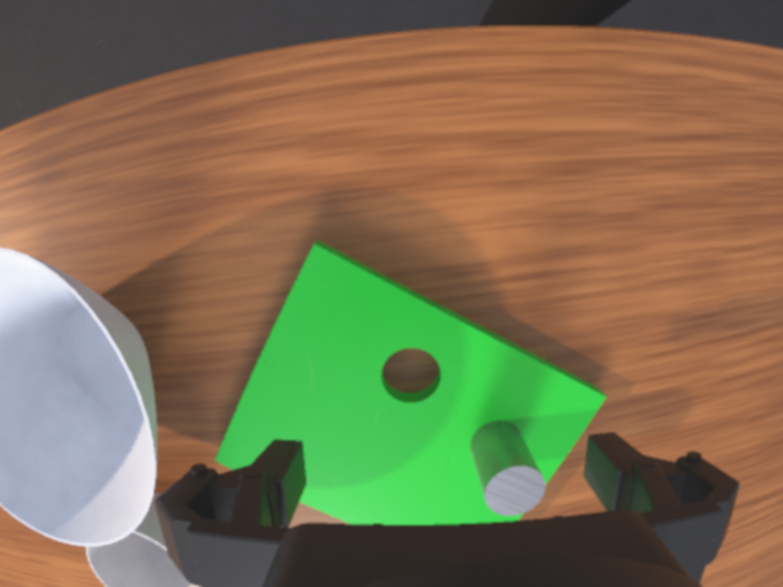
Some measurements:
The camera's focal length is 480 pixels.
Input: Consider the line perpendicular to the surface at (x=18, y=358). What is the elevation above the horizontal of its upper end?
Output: 30°.
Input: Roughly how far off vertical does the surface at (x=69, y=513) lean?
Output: 25°.
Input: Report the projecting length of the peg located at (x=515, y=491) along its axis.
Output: 4.2 centimeters.
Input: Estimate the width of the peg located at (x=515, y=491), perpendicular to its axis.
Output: 2.7 centimeters.
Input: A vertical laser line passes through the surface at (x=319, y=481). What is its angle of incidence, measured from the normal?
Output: 0°.
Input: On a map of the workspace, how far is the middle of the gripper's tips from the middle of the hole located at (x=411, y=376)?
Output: 0.9 centimeters.
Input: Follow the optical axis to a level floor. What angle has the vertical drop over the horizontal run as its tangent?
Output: 78°.
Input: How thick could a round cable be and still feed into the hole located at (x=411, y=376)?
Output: 2.8 centimeters.
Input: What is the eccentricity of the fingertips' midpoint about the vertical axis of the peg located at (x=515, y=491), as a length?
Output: 5.4 centimeters.
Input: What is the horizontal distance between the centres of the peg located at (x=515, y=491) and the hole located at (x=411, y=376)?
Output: 5.7 centimeters.
